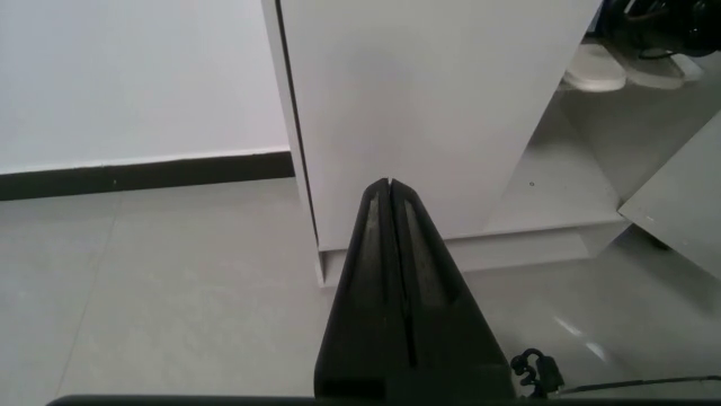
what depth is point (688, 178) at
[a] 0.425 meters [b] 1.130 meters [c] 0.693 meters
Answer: a
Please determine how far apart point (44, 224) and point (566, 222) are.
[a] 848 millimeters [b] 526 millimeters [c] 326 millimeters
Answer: a
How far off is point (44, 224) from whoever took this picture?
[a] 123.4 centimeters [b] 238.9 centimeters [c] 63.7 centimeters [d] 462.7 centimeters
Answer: c
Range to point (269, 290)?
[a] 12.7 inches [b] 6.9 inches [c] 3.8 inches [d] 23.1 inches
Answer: d
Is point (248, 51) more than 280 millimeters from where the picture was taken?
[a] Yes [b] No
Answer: a
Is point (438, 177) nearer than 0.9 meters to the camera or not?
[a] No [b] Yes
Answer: b
